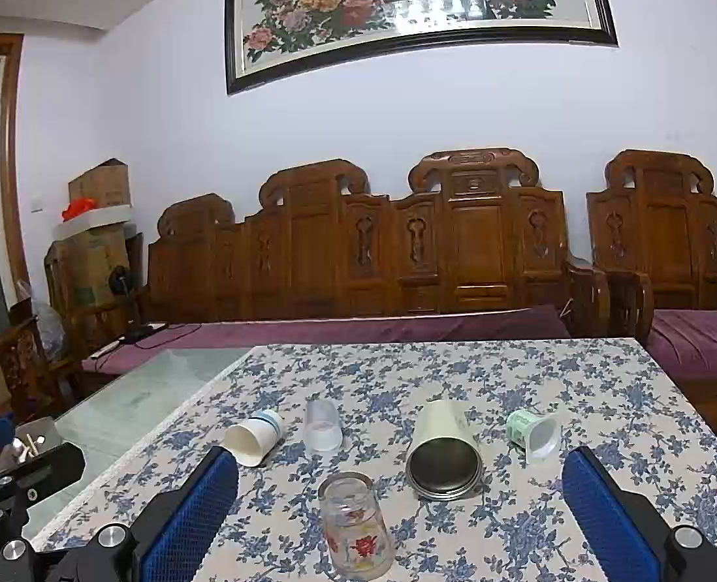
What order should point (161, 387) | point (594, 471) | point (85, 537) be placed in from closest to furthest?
point (594, 471), point (85, 537), point (161, 387)

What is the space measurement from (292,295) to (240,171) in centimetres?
68.9

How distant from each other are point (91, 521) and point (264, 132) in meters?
1.761

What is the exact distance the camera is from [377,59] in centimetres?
157.3

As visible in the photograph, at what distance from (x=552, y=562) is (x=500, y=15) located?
185.1cm

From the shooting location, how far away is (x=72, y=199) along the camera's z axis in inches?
79.50

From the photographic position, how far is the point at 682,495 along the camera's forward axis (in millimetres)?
318

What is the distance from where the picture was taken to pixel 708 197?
1.170 metres

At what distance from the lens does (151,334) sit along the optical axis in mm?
1835

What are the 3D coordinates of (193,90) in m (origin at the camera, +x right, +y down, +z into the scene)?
(-0.916, -1.114, 1.879)

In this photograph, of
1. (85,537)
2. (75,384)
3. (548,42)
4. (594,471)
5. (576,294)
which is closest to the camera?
(594,471)

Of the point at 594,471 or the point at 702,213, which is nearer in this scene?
the point at 594,471

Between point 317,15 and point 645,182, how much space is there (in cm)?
162.4

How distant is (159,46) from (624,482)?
9.177 ft

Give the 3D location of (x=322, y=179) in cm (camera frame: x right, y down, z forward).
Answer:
(-16.2, -49.3, 173.1)

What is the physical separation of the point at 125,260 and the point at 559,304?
2.223 metres

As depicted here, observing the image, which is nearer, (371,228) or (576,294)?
(576,294)

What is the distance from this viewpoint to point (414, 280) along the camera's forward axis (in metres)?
1.608

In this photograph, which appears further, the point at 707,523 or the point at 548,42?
the point at 548,42

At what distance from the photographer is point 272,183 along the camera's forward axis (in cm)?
181.3

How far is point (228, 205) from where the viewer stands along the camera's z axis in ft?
6.329

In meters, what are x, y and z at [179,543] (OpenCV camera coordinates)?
(-0.043, 0.056, 0.073)

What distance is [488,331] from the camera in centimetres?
128.7
